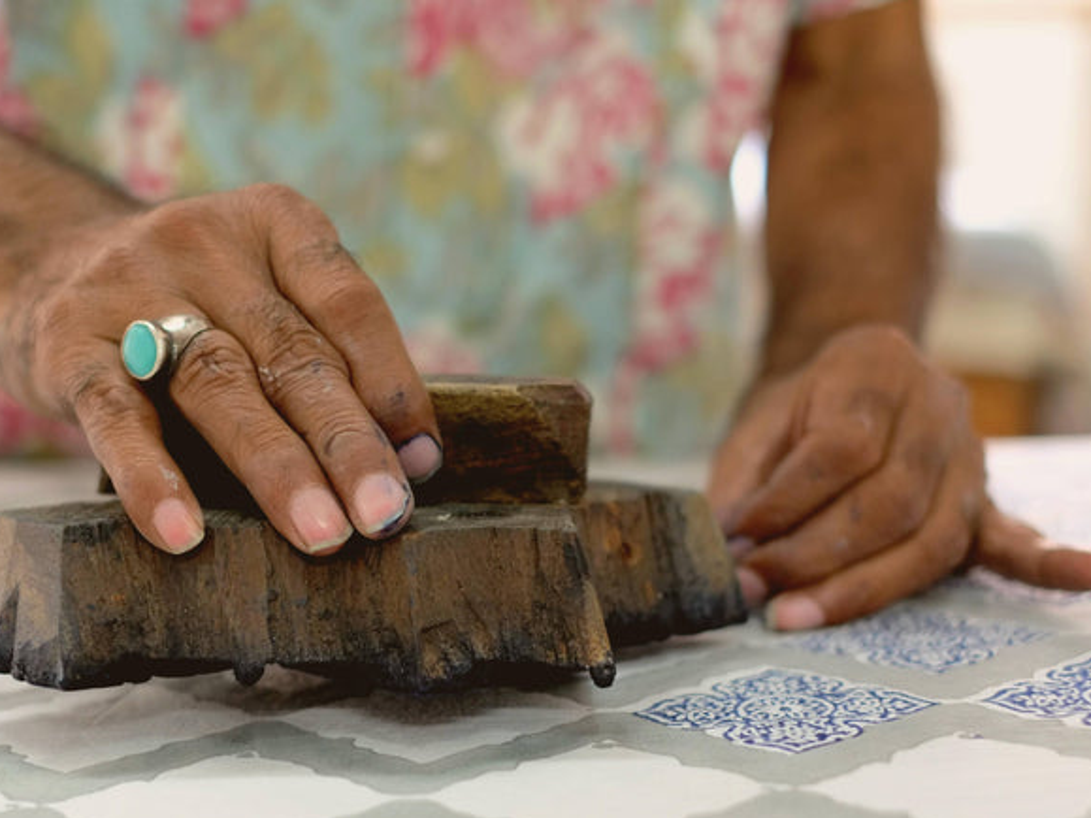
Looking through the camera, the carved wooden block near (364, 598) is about 61.6 cm away.
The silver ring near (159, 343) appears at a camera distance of 64.7 cm.
